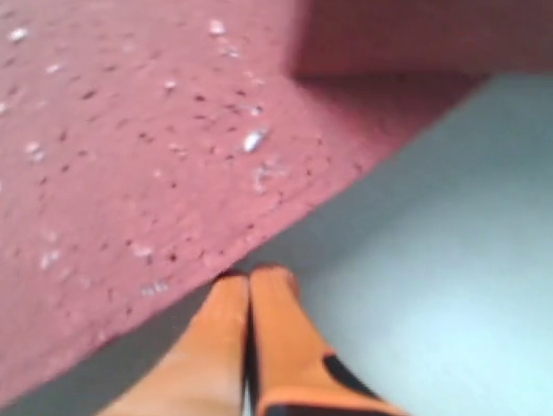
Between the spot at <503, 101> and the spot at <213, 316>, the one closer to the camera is the spot at <213, 316>.
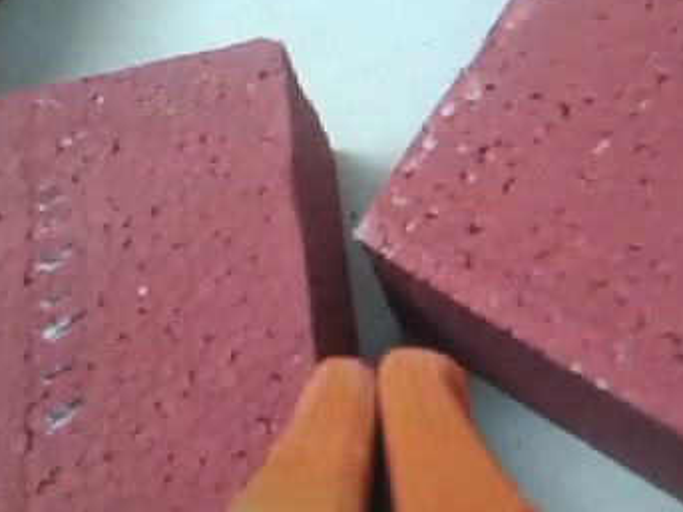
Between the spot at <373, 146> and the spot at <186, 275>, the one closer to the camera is the spot at <186, 275>.
